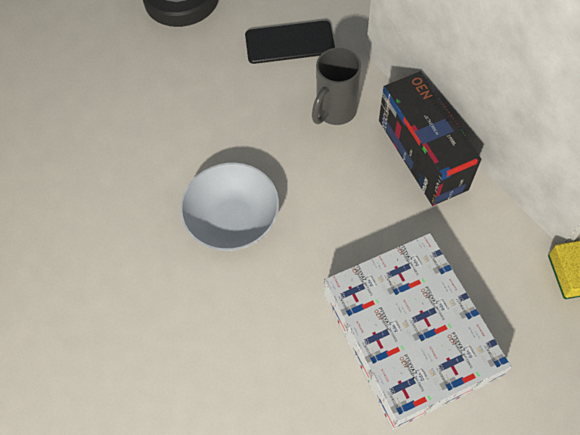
Operator: Camera-to-box near (428, 138) range? Use metres.
Robot: 0.961
Operator: What's the distance from my viewpoint to point (263, 135)? Use metres.
Robot: 1.084
Operator: Report the depth difference of the phone near (288, 41) with respect to point (565, 323). Use metres.
Robot: 0.230
Operator: I'd like the distance from the camera to the mug near (335, 93). Use metres.
Robot: 1.013
Operator: the depth at point (472, 276)? Use metres.
Robot: 0.963
Operator: How far does point (379, 117) lie from the point of view of this shot? Use metres.
Robot: 1.076
